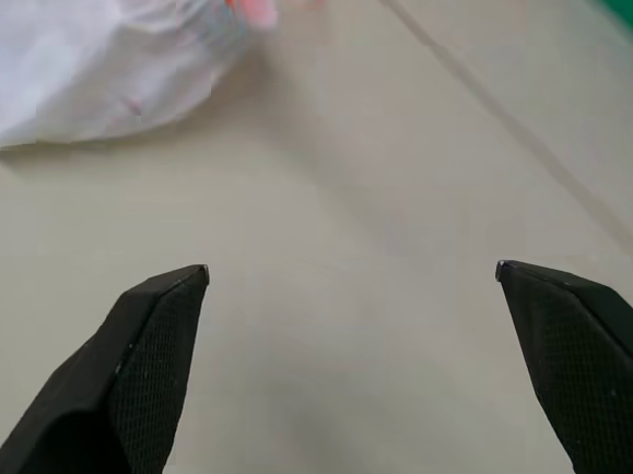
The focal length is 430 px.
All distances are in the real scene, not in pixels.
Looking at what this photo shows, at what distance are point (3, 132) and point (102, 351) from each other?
0.187 meters

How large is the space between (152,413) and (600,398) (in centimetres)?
7.0

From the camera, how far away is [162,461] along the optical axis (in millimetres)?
71

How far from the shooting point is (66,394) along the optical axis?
0.057m

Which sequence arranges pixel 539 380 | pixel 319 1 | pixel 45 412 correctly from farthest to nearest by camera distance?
1. pixel 319 1
2. pixel 539 380
3. pixel 45 412

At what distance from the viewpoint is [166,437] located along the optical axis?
0.238 ft

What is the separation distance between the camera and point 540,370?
0.276 ft

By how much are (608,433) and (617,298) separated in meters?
0.022

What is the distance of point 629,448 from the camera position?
0.061 metres

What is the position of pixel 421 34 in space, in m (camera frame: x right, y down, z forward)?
(0.083, -0.161, 0.339)

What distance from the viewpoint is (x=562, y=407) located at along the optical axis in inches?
3.02

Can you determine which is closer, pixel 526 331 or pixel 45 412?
pixel 45 412

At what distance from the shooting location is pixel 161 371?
72mm

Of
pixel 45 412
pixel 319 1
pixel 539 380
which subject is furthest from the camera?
pixel 319 1

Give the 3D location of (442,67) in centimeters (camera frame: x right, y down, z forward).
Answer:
(9.9, -13.3, 33.6)

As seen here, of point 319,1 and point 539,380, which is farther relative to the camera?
point 319,1

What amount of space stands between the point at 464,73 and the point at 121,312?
342mm

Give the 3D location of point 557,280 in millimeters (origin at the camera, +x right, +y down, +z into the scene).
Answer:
(45, 8, 80)

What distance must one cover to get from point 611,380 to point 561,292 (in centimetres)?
1.7

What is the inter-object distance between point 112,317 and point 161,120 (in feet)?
0.568

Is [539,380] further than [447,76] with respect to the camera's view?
No

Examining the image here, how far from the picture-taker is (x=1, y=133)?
19.6 cm

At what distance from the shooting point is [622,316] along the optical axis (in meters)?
0.068
